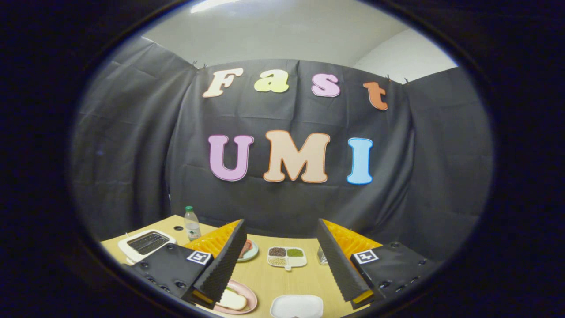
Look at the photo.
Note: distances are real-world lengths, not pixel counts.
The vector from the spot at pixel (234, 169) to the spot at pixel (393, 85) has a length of 147.2 centimetres.
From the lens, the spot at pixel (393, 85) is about 79.7 centimetres away.
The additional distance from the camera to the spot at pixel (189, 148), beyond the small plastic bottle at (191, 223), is 37.0 centimetres.
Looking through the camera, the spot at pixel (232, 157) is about 80.3 centimetres away.
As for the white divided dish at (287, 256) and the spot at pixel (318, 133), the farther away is the spot at pixel (318, 133).
